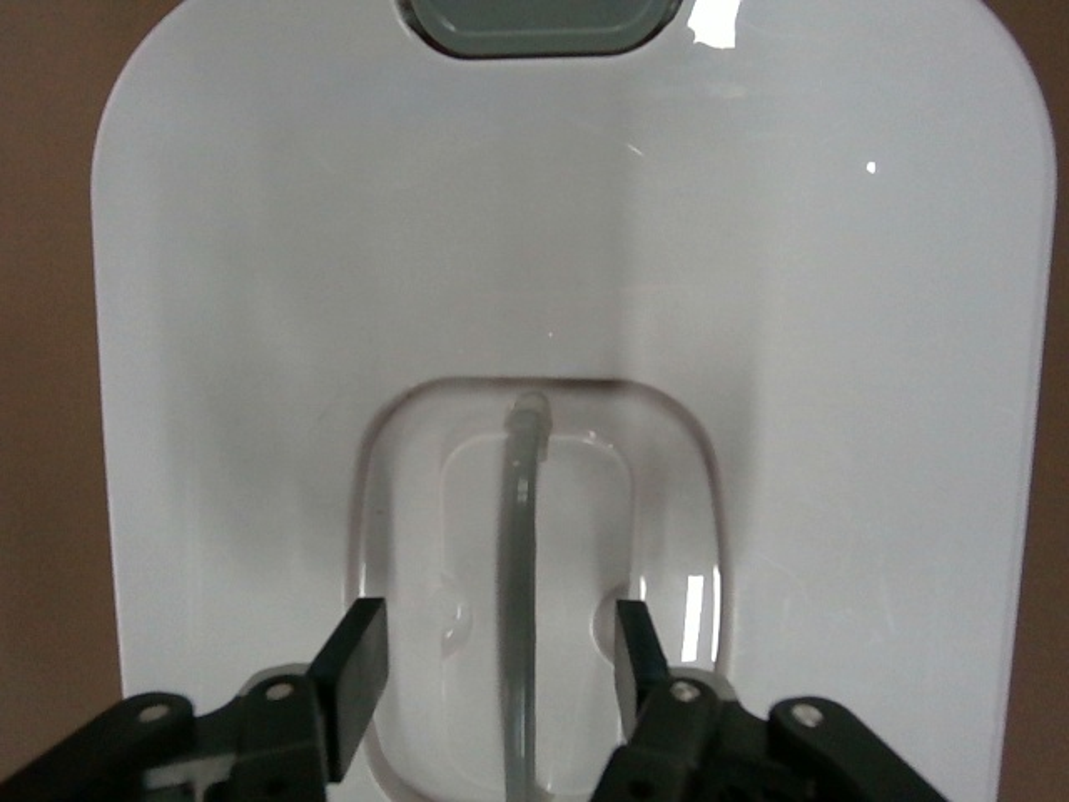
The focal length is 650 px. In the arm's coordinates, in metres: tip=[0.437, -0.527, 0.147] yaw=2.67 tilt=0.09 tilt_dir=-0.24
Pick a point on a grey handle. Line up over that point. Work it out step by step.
Grey handle: pixel (521, 553)
Where the gripper would land: (501, 645)
Offset right in the picture: about 0.006 m
Offset up in the picture: about 0.026 m
Picture right, in the arm's axes = (cos(yaw), sin(yaw)) = (cos(2.67), sin(2.67)) = (-0.891, 0.454)
Picture up, in the arm's axes = (-sin(yaw), cos(yaw)) = (-0.454, -0.891)
Move = offset right * picture right + offset up * picture up = 0.006 * (-0.891, 0.454) + 0.026 * (-0.454, -0.891) = (-0.017, -0.020) m
Target = tip + move = (0.437, -0.527) + (-0.017, -0.020) = (0.420, -0.547) m
Distance to move = sqrt((-0.017)^2 + (-0.020)^2) = 0.026 m
Lined up before moving (within 0.02 m)? 0.026 >= 0.02, so no
